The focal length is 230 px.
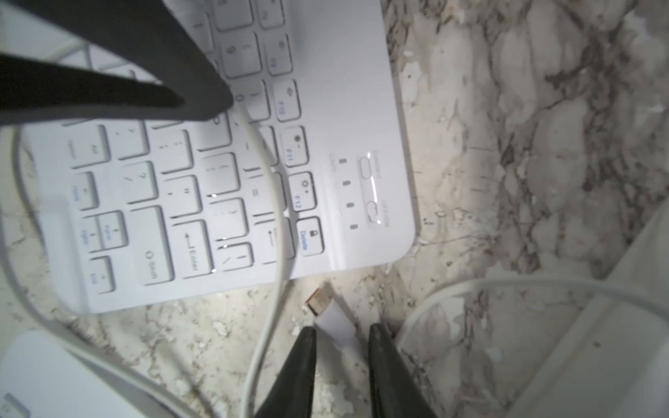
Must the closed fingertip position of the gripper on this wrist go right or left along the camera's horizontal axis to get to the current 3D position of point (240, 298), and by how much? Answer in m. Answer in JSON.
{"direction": "left", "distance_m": 0.042}

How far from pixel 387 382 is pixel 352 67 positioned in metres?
0.100

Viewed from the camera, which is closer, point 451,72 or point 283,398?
point 283,398

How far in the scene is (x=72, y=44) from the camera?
93mm

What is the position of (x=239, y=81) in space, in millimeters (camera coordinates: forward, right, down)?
(92, -38, -46)

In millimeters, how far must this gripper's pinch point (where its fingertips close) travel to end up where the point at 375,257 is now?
35

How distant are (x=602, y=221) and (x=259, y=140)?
5.55 inches

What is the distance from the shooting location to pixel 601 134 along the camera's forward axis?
0.301 feet

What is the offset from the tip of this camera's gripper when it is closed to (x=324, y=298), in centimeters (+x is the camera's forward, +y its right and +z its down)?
(0.5, -0.6, -1.4)

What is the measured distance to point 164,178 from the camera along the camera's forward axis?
95 mm

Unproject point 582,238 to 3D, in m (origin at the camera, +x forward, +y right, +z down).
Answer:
(0.094, 0.099, 0.012)

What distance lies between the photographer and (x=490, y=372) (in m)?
0.099

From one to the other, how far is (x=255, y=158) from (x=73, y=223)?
0.272 feet

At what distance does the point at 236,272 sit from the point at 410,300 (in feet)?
0.243

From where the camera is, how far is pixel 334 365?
0.101 meters

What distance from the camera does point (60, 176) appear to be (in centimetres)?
9.7

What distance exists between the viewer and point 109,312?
0.105 m

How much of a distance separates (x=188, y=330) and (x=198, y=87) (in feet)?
0.308

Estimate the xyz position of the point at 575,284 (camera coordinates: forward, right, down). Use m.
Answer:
(0.095, 0.098, 0.029)

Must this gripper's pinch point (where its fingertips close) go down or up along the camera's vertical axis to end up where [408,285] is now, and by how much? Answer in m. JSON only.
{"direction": "up", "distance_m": 0.020}

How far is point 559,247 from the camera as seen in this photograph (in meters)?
0.095

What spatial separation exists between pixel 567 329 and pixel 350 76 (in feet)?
0.429

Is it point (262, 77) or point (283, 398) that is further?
point (262, 77)

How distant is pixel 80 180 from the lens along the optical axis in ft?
0.318

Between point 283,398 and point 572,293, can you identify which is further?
point 572,293
